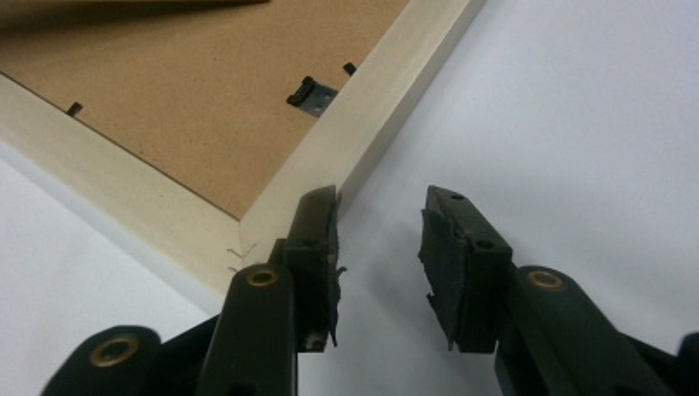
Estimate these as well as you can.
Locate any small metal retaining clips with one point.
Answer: 310,92
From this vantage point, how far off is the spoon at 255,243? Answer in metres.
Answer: I don't see any spoon in this image.
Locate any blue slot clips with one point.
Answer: The camera can't see the blue slot clips from here.
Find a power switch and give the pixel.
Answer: I don't see a power switch.
